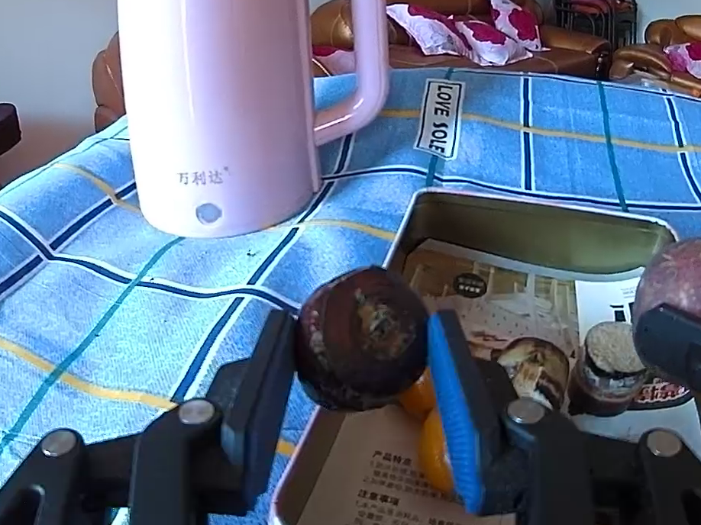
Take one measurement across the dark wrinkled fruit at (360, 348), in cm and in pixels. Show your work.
Physical size ≈ 3.8 cm
Endpoints: (358, 410), (363, 269)
Apparent size = √((363 - 358)² + (410 - 269)²) = 141 px
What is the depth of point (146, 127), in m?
0.28
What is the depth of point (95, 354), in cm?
20.3
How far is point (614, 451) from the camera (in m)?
0.07
